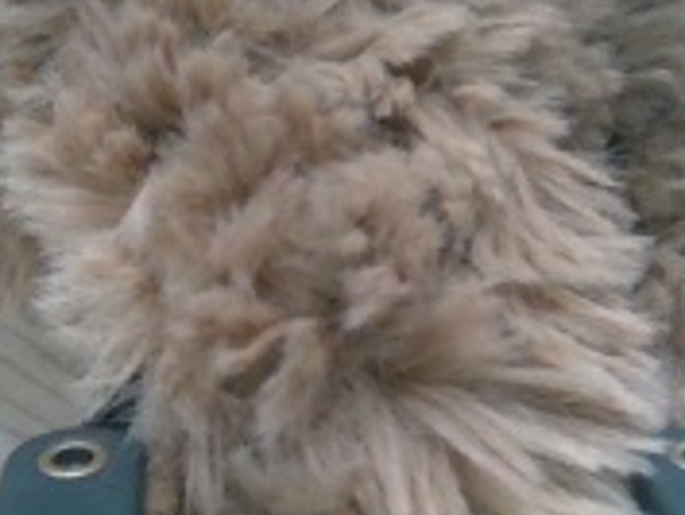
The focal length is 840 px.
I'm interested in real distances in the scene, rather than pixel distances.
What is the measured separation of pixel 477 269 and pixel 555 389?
0.48 inches

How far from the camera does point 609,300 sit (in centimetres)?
7.9

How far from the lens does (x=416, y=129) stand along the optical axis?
7.9 centimetres

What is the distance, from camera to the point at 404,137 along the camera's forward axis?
0.260ft

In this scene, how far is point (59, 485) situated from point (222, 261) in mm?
23

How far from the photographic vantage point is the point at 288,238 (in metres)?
0.074

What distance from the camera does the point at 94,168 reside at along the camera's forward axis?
0.267 ft

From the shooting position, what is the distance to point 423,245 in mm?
75

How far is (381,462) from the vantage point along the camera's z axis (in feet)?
0.226

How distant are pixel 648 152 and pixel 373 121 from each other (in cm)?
3.6

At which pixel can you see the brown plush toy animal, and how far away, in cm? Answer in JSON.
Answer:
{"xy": [357, 218], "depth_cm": 7.4}

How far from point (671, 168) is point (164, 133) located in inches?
2.19

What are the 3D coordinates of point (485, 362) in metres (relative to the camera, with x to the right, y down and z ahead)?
(0.012, 0.009, 0.073)

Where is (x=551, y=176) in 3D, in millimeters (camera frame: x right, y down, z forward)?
(19, -8, 81)

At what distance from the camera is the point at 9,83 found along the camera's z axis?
87 millimetres
